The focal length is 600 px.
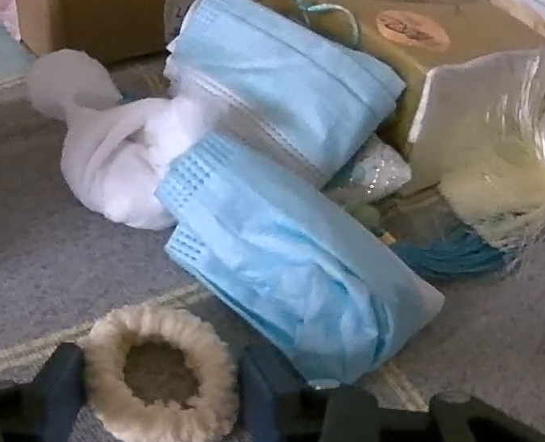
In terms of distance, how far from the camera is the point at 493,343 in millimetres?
190

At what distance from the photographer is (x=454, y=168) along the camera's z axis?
23.7 centimetres

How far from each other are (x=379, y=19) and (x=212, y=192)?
10.1 centimetres

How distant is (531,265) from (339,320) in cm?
10.4

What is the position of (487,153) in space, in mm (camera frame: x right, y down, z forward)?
(90, -27, 236)

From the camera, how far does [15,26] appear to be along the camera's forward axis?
28.7 cm

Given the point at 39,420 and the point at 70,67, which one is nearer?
the point at 39,420

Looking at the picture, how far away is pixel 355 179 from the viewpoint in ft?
0.688

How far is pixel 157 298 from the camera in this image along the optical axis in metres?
0.186

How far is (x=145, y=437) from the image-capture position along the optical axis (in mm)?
131

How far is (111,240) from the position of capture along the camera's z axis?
201 millimetres

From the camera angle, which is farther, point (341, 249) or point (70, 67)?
point (70, 67)

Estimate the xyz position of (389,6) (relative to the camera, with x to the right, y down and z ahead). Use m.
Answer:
(0.050, -0.086, 0.230)

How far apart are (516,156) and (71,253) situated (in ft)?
0.600

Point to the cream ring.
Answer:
(161, 380)

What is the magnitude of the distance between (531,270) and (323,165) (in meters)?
0.093

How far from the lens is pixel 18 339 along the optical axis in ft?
0.547

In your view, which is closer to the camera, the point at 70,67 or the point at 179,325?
the point at 179,325
